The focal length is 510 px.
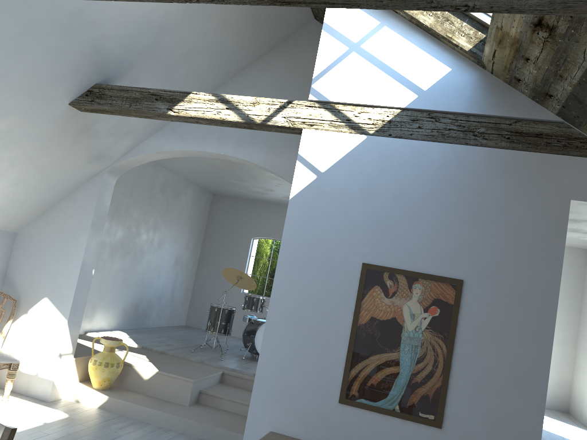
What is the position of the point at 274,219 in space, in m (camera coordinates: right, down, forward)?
(-0.40, -0.01, 10.92)

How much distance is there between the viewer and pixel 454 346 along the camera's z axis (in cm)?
361

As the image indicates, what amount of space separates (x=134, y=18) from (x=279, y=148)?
1.96 m

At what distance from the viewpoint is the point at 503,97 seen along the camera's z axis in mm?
3815

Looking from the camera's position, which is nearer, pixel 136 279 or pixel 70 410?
pixel 70 410

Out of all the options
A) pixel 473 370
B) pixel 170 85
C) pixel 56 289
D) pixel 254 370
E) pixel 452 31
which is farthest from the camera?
pixel 254 370

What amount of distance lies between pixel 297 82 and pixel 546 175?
2.94m

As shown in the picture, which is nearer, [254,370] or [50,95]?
[50,95]

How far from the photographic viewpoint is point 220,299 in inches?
430

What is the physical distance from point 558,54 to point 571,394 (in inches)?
310

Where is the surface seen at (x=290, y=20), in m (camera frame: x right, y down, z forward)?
(-0.03, -2.17, 5.53)

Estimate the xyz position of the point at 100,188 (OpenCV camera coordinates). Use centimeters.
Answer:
(-231, -38, 609)

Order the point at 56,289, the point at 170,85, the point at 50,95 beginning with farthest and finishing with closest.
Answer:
the point at 56,289
the point at 170,85
the point at 50,95

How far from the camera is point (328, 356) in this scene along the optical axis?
3.82 m

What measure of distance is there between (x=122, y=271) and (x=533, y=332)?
6.76 meters

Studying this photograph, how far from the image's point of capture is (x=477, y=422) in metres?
3.49

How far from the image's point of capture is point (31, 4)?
12.3 feet

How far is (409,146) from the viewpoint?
12.9ft

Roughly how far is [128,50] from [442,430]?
411cm

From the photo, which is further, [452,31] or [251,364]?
[251,364]

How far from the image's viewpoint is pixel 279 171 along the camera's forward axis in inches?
218

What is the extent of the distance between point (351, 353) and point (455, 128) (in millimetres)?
1876

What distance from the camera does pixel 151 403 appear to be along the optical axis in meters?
5.92
